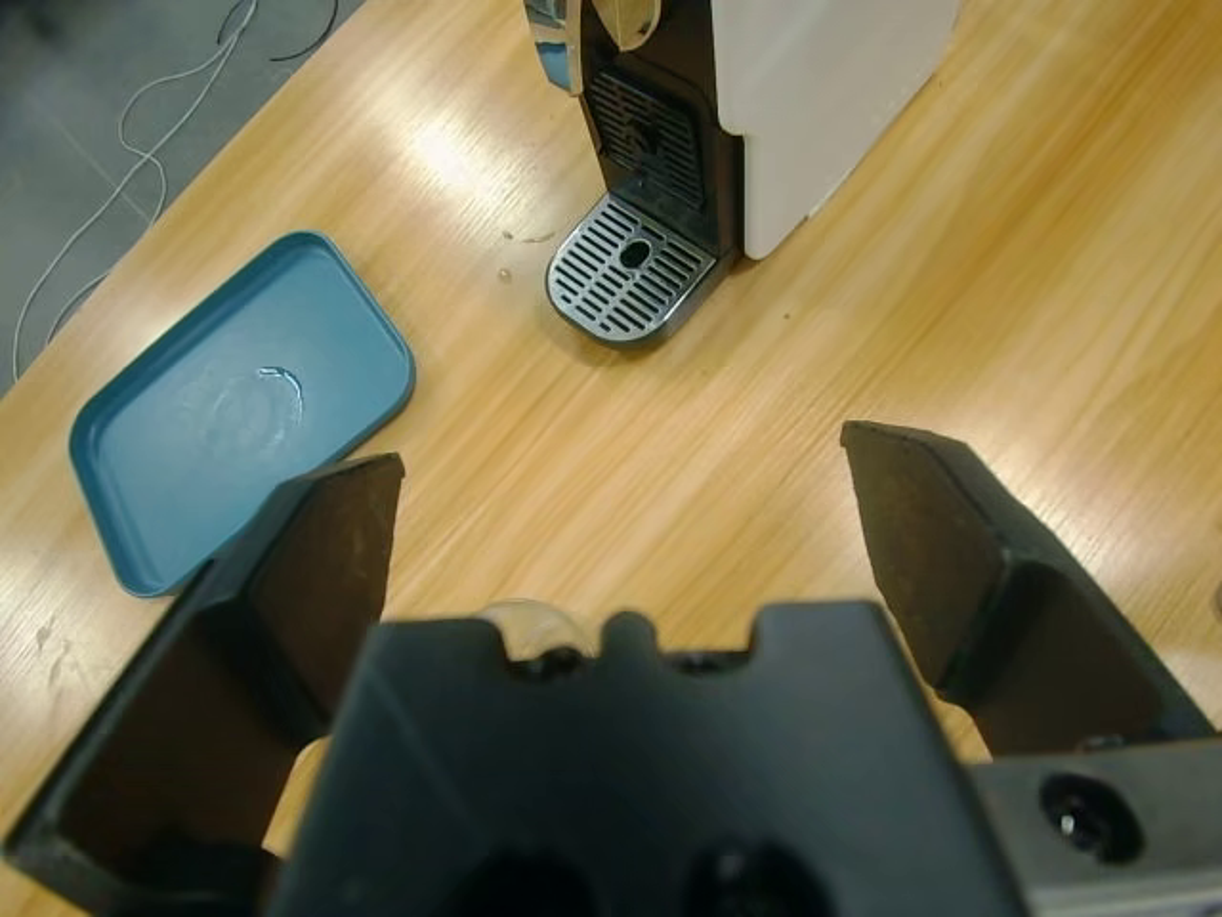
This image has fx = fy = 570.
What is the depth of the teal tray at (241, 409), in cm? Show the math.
Real span ≈ 24.3 cm
Opposite edges: (94, 521), (373, 298)
Span in pixels = √((373 - 94)² + (521 - 298)²) = 357 px
Distance = focal length × real span / span in pixels = 570 × 24.3 / 357 = 38.8 cm
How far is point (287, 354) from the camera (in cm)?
38.5
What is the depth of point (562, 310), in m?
0.32
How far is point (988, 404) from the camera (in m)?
0.29
